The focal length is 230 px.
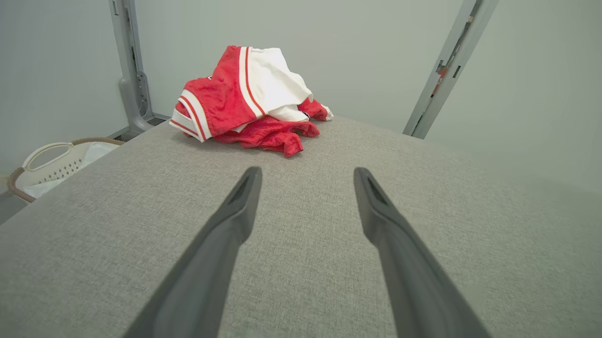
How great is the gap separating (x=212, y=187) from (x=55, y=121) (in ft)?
2.032

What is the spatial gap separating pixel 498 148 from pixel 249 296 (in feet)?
2.981

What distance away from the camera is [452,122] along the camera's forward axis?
0.729m

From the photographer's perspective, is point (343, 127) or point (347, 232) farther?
point (343, 127)

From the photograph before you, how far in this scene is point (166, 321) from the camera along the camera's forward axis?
5.0cm

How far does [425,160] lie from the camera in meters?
0.385

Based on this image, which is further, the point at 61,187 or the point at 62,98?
the point at 62,98

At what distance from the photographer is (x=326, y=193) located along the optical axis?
0.271 meters

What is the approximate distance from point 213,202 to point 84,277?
11.2 centimetres

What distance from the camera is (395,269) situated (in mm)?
64

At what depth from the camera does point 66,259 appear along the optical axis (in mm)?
171

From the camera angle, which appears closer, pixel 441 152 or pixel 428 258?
pixel 428 258

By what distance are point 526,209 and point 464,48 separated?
0.507 meters

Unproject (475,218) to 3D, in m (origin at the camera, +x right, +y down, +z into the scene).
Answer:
(0.219, 0.071, 0.281)

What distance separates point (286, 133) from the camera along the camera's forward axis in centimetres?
31.4

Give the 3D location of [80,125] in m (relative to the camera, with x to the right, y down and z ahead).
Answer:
(-0.618, -0.105, 0.618)

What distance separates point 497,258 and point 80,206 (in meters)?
0.427

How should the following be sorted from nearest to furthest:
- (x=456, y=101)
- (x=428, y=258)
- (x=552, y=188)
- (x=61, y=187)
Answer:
(x=428, y=258), (x=61, y=187), (x=552, y=188), (x=456, y=101)

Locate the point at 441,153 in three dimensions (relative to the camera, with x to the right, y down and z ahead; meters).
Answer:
(0.263, -0.016, 0.422)

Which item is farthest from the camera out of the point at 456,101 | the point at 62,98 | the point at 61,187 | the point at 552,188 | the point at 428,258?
the point at 456,101

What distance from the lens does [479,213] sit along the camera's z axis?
29.1 centimetres

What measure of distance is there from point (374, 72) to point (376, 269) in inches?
24.91

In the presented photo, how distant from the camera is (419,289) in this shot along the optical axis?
0.056 meters
